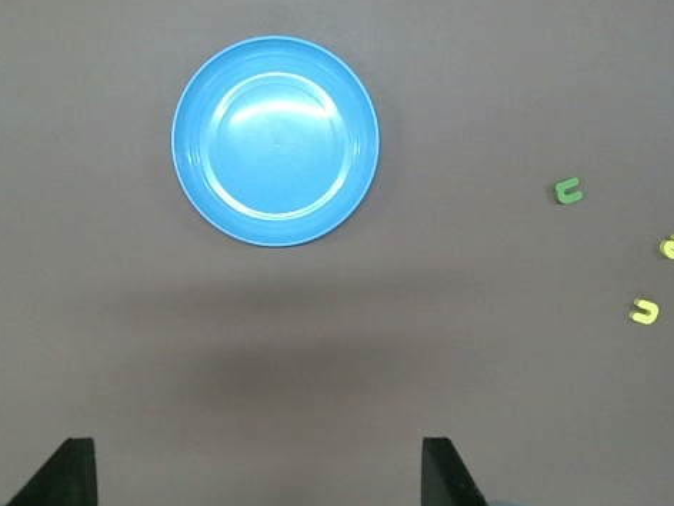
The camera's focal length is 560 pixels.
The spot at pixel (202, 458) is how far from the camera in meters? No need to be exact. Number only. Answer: 0.59
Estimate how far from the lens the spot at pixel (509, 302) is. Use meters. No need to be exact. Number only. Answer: 0.59
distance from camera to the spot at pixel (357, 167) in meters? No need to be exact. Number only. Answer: 0.54
